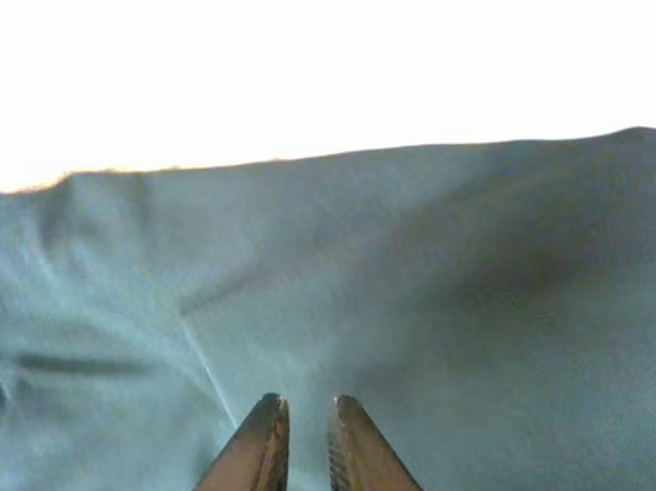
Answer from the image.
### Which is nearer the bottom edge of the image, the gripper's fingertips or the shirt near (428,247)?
the gripper's fingertips

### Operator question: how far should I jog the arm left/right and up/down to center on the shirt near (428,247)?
1.6 inches to the right; 0.1 inches up

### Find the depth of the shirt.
around 6.4 inches

